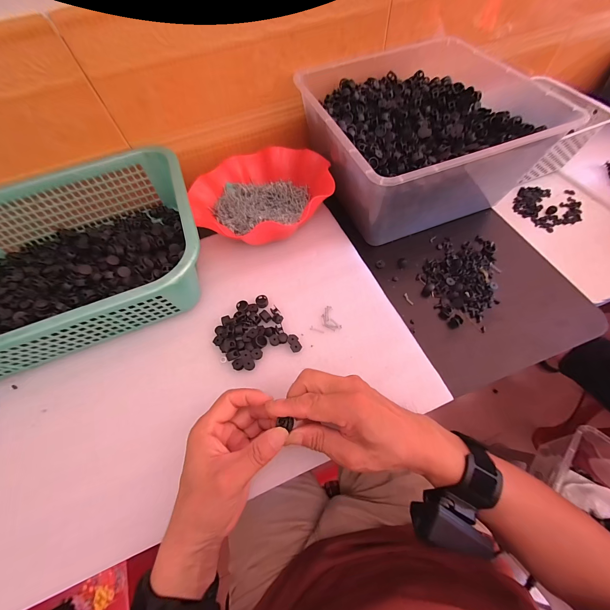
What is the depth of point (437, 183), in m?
0.373
